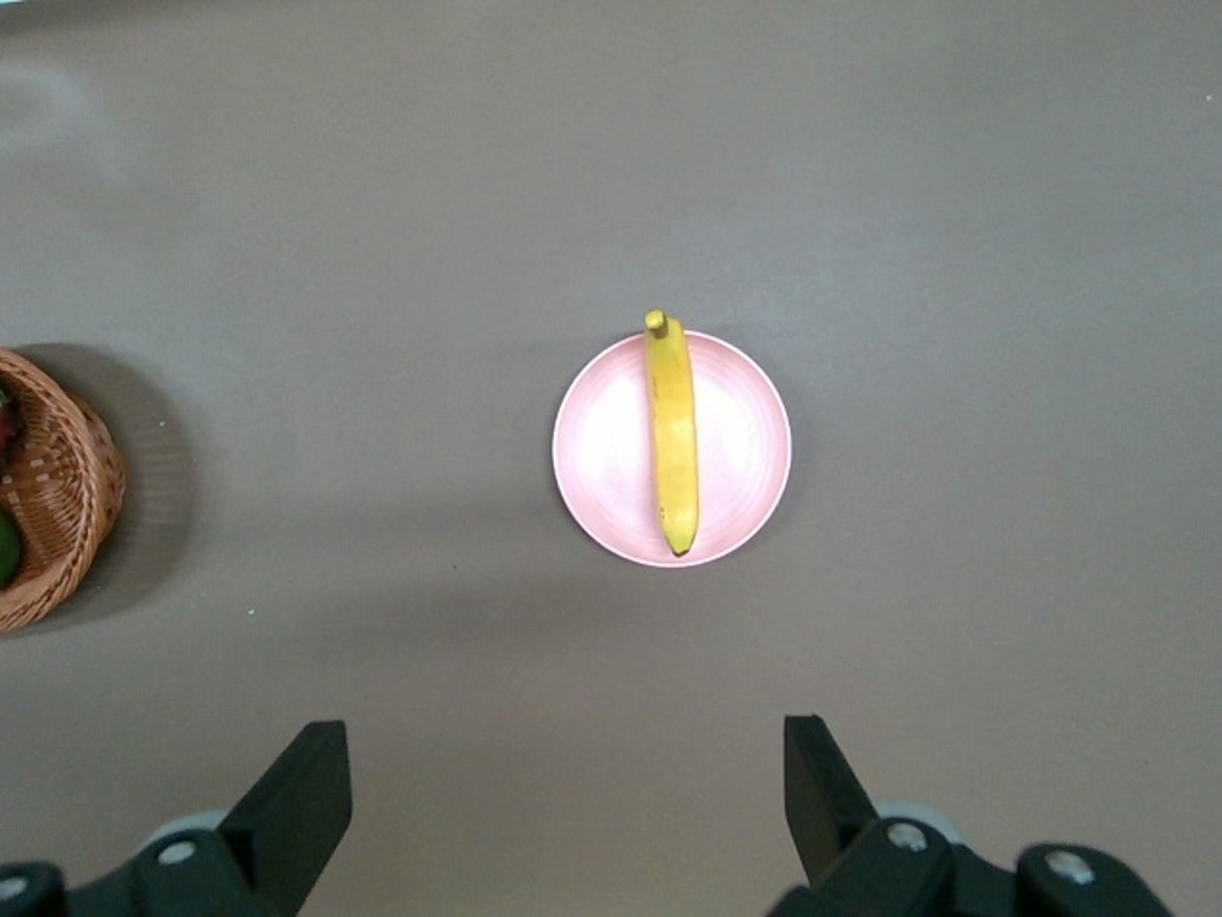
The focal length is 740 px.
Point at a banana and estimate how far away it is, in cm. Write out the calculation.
Location: (669, 434)
Endpoints: (665, 315), (683, 553)
Apparent size = √((683 - 665)² + (553 - 315)²) = 239 px
Actual size ≈ 18.7 cm
Distance from the camera = focal length · actual size / apparent size = 740 · 18.7 / 239 = 57.9 cm
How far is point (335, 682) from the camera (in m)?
0.658
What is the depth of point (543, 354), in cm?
62.9
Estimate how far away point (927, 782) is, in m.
0.643
